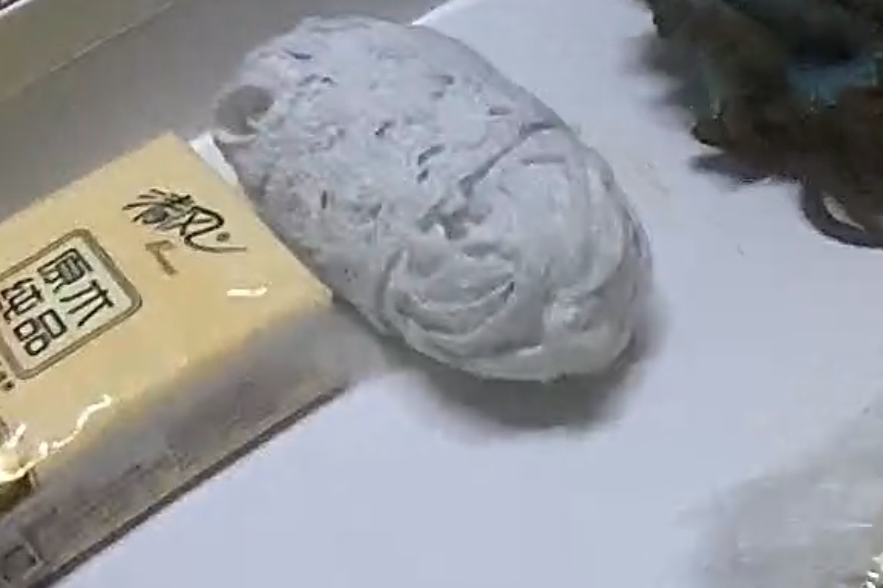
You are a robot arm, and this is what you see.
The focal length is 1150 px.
1. The pale grey yarn ball: which way does the gold packet have to move to get there, right or left?
A: right B: left
A: right
2. Considering only width, is the pale grey yarn ball narrow enough to pass between fingers opened to 3 centimetres?
A: Yes B: No
B: No
3. which way does the pale grey yarn ball move in the image to get to the gold packet, up or down?
A: up B: down
B: down
